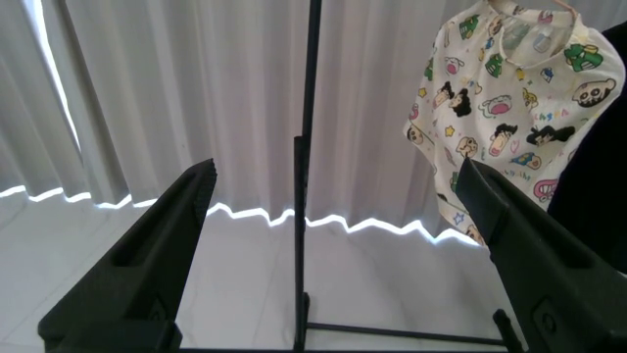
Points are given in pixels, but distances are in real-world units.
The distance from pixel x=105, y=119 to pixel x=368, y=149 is 3.8 ft.
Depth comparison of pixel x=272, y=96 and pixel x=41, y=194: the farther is pixel x=41, y=194.
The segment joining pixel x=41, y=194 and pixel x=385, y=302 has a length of 5.6 ft.
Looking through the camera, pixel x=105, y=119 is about 4.5 ft away.
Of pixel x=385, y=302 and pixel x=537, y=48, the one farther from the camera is pixel x=385, y=302.
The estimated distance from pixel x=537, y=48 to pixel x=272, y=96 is 3.1 ft.
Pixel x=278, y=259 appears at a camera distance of 4.4 ft.
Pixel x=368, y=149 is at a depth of 4.6 ft.
